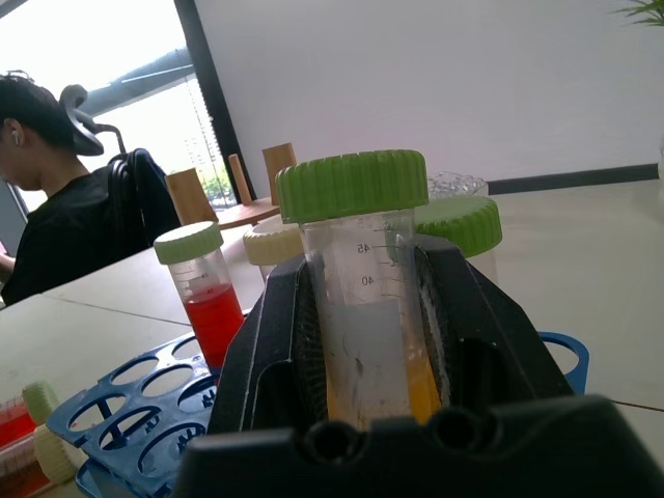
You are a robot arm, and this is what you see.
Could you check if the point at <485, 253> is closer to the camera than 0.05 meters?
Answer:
nope
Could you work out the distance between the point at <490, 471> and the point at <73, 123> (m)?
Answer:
approximately 1.144 meters
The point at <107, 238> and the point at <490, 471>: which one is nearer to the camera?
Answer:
the point at <490, 471>
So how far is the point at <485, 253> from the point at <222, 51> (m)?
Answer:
approximately 1.004 meters
